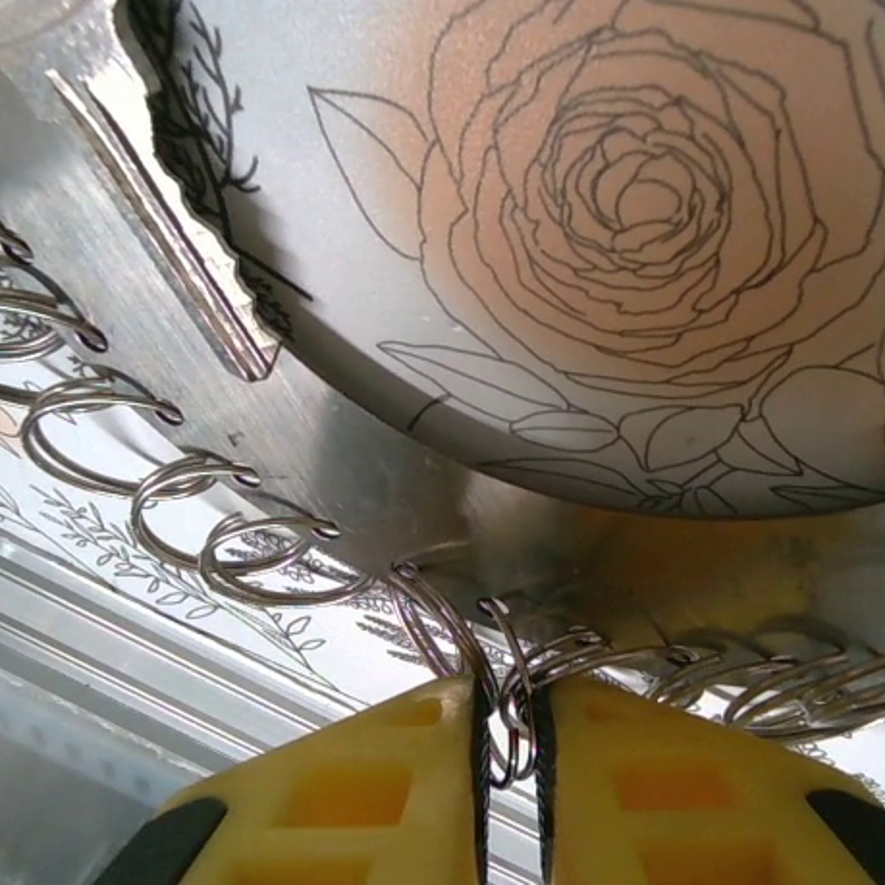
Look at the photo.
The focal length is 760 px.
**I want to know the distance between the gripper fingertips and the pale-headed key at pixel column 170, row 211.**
That's about 7 centimetres.

